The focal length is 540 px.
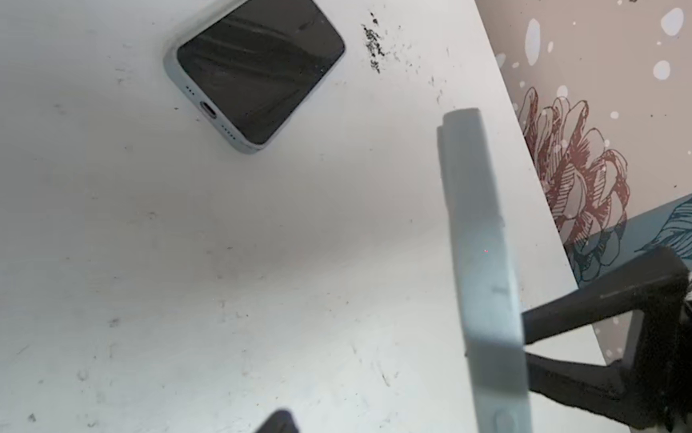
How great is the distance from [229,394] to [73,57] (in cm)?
17.3

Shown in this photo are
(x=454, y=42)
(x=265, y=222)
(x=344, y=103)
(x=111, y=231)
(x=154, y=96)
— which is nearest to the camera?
(x=111, y=231)

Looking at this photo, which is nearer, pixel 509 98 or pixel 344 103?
pixel 344 103

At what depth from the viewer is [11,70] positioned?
281mm

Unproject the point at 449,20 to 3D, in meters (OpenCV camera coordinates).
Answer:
(0.127, -0.229, 0.643)

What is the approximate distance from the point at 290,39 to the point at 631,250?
0.509m

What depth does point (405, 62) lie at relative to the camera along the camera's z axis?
1.738 ft

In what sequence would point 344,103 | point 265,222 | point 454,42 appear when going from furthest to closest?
point 454,42 > point 344,103 > point 265,222

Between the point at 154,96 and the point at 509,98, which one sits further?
the point at 509,98

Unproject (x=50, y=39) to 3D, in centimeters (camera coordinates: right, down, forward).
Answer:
(-13.6, -8.2, 29.5)

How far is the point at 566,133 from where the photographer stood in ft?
2.335

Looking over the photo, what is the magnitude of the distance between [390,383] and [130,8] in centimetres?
26.3

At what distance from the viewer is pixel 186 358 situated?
29.3 centimetres

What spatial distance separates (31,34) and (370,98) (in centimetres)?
24.1

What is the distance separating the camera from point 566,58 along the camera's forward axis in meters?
0.705

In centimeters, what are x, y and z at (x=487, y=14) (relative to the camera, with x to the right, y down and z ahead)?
(22.0, -29.9, 79.9)

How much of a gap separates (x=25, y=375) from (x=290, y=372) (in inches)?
4.71

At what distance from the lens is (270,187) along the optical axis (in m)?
0.361

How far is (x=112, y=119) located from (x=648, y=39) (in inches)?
24.31

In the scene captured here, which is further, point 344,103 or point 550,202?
point 550,202

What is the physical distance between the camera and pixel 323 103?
423mm

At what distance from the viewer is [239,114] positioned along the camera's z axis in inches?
13.74

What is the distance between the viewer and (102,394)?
266 mm
